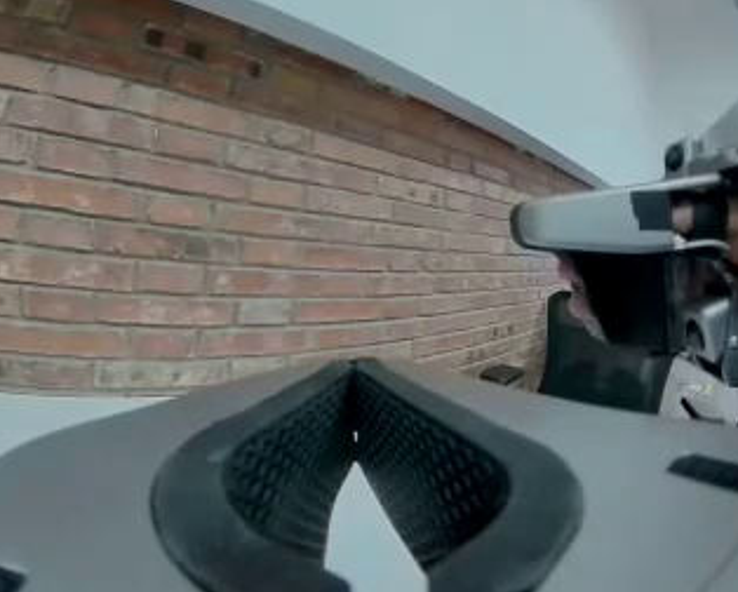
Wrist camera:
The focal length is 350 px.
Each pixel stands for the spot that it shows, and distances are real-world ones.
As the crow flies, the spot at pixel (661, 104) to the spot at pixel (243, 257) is 338.0 cm.
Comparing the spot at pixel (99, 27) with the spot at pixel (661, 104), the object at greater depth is the spot at pixel (661, 104).
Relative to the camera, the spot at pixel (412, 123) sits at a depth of 80.9 cm.
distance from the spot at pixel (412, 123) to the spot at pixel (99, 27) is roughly 70.5 cm
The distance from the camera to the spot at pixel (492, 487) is 7.0 cm.
